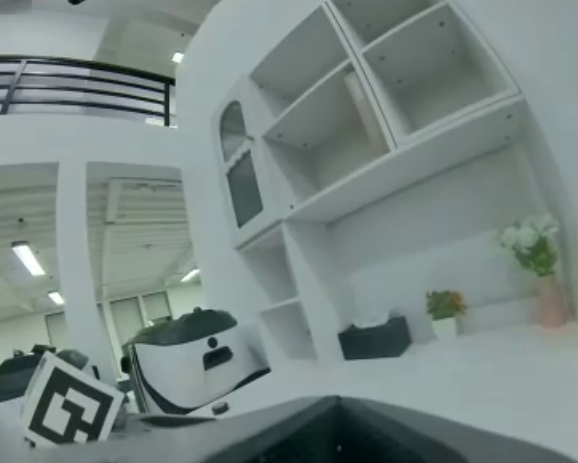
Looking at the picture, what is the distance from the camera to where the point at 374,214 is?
796 millimetres

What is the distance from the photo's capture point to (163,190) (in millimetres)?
2654

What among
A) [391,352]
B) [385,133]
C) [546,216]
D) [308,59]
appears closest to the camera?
[546,216]

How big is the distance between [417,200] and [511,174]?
0.288 metres

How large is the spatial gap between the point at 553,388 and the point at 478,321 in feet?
1.204

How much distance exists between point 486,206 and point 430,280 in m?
0.277

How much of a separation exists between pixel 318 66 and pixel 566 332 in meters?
1.196

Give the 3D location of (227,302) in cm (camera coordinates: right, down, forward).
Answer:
(-40.8, 44.6, 153.3)

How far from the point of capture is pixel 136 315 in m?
4.326

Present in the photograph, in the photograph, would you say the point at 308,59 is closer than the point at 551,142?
No

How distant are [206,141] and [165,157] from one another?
1.883ft

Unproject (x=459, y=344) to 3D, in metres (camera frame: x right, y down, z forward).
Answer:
(0.448, 0.291, 0.490)

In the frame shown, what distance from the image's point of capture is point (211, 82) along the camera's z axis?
171.4 cm

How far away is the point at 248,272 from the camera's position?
0.947m

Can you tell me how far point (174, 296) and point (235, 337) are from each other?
13.419 feet

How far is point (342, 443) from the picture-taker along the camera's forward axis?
0.263 feet

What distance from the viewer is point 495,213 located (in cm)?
51.9

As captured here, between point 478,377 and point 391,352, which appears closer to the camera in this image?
point 478,377

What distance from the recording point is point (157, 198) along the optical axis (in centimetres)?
273.8

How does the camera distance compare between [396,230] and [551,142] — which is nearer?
[551,142]

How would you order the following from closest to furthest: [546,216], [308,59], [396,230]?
[546,216] → [396,230] → [308,59]

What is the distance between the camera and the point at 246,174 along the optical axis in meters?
0.906

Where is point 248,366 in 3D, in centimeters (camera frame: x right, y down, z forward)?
(-23.4, 67.9, 113.3)
